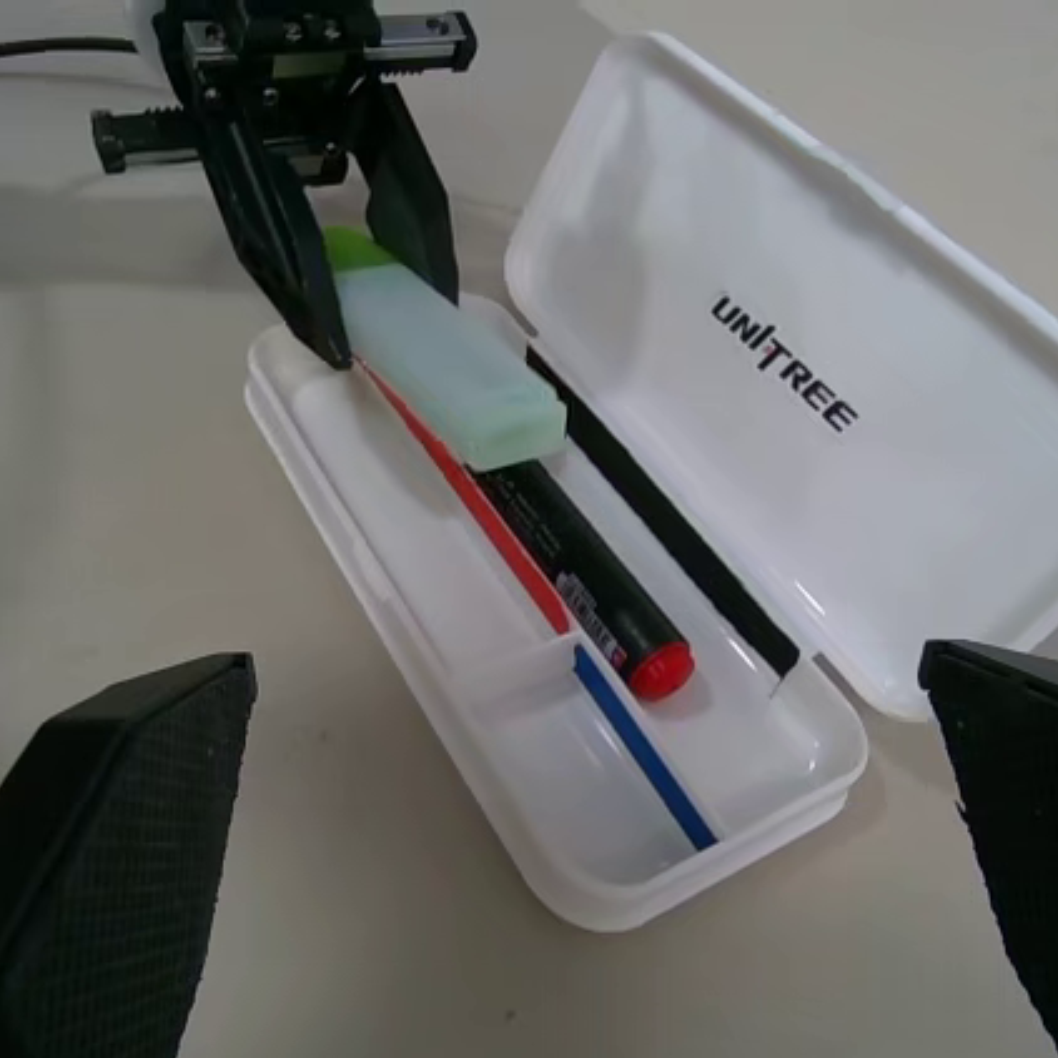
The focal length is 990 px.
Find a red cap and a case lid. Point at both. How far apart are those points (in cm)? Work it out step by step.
Red cap: pixel (663, 675), depth ≈ 24.2 cm
Case lid: pixel (908, 457), depth ≈ 23.1 cm
Difference in the image plane ≈ 7.6 cm
Depth difference = 24.2 − 23.1 = 1.1 cm
Distance = √(difference in the image plane² + depth difference²) = √(7.6² + 1.1²) = 7.7 cm
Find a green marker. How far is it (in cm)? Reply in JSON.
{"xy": [457, 374], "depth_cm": 21.7}
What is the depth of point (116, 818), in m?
0.068
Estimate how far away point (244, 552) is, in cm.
25.9
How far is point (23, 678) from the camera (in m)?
0.227
